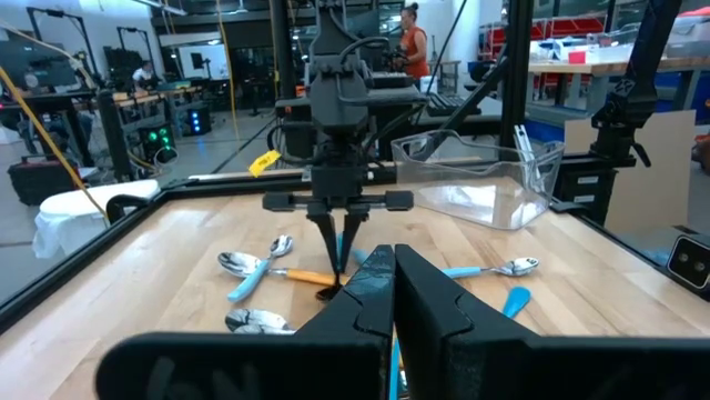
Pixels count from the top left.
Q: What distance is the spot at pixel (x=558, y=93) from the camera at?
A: Estimated at 114 in.
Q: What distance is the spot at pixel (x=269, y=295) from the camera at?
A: Estimated at 16 in.
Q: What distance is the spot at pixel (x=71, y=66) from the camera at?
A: Estimated at 142 in.
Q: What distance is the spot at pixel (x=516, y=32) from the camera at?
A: Estimated at 27 in.
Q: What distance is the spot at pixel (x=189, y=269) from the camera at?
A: Estimated at 19 in.
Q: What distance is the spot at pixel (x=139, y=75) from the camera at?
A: Estimated at 155 in.
